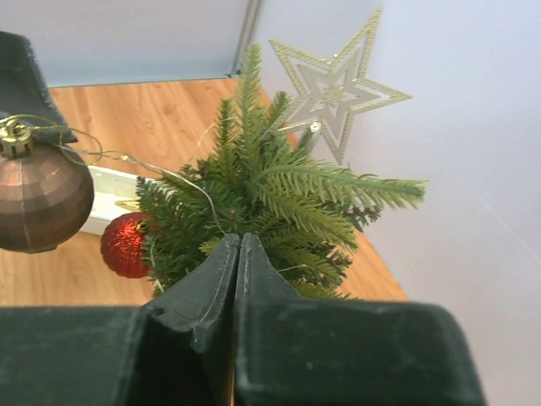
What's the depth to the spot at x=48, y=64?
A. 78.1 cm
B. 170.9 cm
A
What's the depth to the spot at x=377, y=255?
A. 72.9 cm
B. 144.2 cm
A
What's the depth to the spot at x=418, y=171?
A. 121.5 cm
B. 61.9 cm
B
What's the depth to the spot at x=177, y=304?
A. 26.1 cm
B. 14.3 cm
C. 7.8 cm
C
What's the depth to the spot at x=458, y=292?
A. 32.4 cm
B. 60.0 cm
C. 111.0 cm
B
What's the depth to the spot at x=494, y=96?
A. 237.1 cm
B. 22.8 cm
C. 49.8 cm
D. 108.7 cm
C
